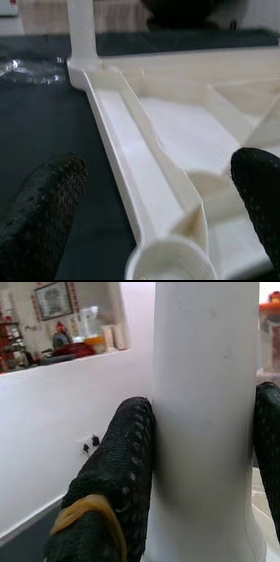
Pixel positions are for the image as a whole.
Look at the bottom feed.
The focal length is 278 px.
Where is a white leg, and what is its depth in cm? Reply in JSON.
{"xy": [206, 371], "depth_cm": 7.7}
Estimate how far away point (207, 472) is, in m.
0.081
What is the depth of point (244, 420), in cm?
8.2
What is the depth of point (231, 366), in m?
0.077
